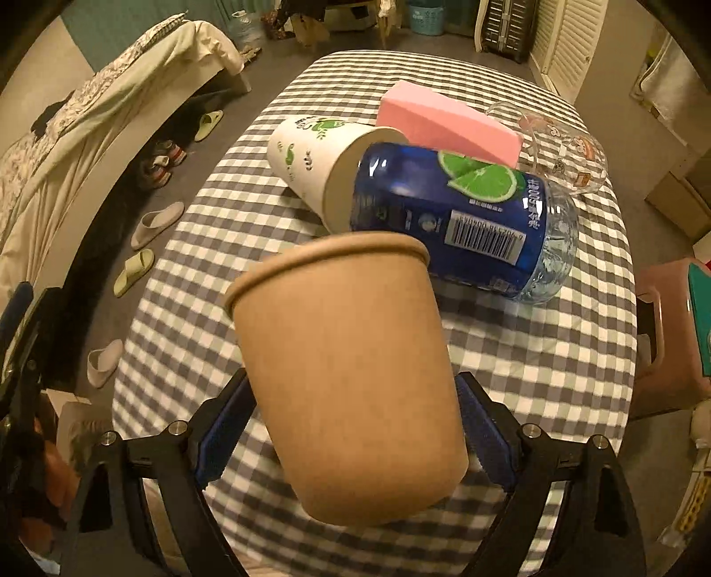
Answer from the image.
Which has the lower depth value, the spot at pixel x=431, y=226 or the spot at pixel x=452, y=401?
spot at pixel x=452, y=401
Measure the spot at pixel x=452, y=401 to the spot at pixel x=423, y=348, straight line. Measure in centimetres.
2.4
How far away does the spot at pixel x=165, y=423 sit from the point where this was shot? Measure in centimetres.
14.3
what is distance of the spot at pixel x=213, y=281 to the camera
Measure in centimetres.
17.5
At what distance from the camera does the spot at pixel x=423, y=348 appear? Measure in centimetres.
8.2
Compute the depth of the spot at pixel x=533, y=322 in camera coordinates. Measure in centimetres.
14.1
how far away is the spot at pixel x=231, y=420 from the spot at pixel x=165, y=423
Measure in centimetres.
11.6
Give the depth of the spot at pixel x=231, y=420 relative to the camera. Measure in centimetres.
8.4
